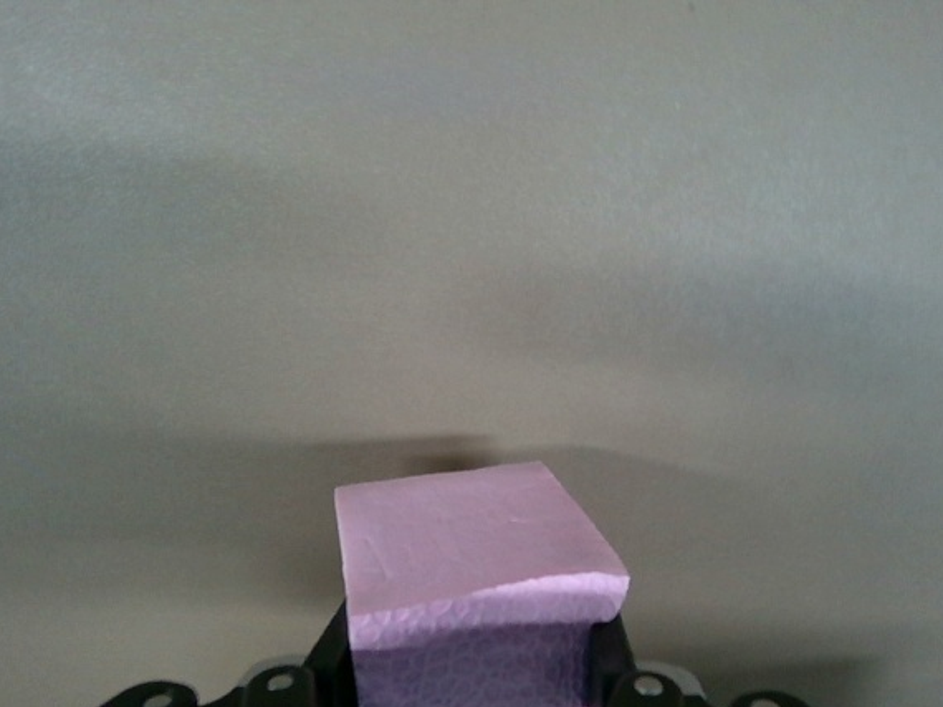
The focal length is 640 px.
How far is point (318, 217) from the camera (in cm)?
19.0
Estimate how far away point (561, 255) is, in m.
0.20
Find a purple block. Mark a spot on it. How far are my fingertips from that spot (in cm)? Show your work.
Where the fingertips would meet: pixel (481, 647), depth ≈ 16.4 cm
Purple block: pixel (480, 578), depth ≈ 12.9 cm
Ahead = object depth - fingertip depth = 12.9 - 16.4 = -3.5 cm
Right of the fingertips ≈ 0.2 cm
Down from the fingertips ≈ -2.7 cm
Total distance = √(ahead² + right² + down²) = √((-3.5)² + 0.2² + (-2.7)²) = 4.4 cm
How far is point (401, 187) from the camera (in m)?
0.19
